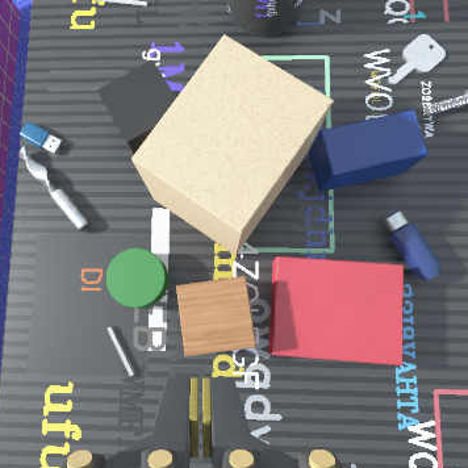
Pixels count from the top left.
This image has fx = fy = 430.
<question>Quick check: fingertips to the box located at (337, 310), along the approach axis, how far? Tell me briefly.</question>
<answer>Still 173 mm.</answer>
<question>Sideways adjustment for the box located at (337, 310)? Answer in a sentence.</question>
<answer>My estimate is 95 mm to the right.</answer>
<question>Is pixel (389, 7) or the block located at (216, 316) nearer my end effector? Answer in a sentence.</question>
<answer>The answer is the block located at (216, 316).</answer>
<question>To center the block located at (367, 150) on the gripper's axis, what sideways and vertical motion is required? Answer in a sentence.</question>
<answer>Adjust 115 mm to the right and 54 mm up.</answer>
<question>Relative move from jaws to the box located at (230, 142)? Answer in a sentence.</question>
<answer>The box located at (230, 142) is 18 mm to the right, 60 mm up and 160 mm forward.</answer>
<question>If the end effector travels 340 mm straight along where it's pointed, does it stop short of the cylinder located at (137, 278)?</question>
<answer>no</answer>
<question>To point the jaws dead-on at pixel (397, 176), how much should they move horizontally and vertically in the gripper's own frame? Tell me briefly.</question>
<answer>154 mm to the right and 32 mm up, roughly.</answer>
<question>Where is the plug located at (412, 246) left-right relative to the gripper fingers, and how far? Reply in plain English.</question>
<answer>152 mm to the right to line up with the plug located at (412, 246).</answer>
